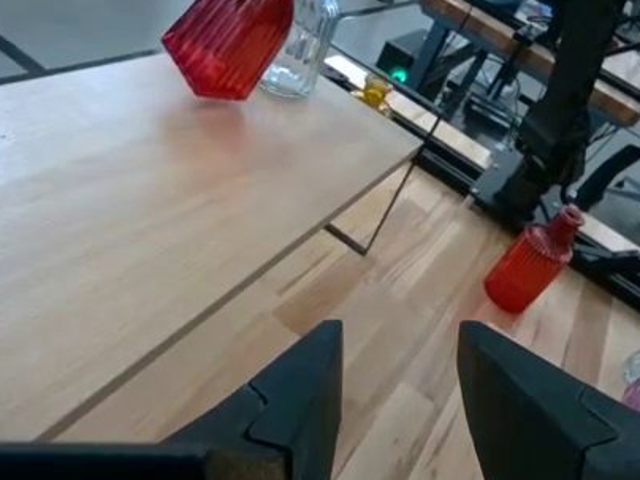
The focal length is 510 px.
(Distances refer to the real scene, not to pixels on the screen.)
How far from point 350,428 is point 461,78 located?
263.6cm

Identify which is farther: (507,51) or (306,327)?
(507,51)

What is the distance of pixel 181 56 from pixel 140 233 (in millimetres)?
143

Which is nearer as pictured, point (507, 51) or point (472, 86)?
point (507, 51)

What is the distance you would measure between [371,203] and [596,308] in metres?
0.320

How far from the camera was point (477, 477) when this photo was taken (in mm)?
396

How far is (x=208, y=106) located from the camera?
0.385 metres

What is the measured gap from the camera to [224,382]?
39.2 centimetres

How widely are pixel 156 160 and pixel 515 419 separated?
0.290 meters

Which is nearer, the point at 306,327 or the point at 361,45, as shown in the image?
the point at 306,327

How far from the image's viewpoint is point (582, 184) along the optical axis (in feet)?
4.827

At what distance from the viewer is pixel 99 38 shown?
2.313 meters

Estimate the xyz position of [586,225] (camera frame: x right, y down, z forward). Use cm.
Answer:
(42.0, -2.3, 77.3)

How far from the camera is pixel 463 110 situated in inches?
111.26

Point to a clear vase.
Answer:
(300, 37)

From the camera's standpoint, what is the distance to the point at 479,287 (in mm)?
579

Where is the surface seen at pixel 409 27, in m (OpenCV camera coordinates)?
(0.685, -1.607, 3.882)

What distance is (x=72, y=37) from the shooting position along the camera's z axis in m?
2.248
